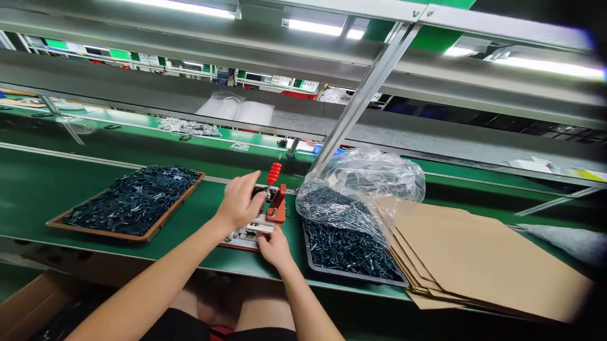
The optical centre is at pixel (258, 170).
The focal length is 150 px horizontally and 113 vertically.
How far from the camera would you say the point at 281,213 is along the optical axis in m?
0.408

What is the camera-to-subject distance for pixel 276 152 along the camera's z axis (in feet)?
4.798

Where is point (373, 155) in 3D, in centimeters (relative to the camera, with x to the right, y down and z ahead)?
(33.8, -6.0, 43.7)

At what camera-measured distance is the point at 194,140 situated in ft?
3.760

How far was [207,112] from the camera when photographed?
1.815 feet

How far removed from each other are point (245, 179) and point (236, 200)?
0.198ft

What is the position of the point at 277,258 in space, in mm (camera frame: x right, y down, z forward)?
(44, 285, 361)

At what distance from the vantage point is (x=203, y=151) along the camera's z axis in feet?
3.721

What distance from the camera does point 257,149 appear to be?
1.288 meters

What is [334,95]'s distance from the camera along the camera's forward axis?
87.8cm

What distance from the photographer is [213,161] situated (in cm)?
130.3

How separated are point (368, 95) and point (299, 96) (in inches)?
19.39

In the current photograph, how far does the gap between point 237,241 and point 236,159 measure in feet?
3.164

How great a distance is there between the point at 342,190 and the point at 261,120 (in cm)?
47.1

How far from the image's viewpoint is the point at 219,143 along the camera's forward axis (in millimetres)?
1172

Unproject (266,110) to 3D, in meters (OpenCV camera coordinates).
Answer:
(0.031, -0.318, 0.587)
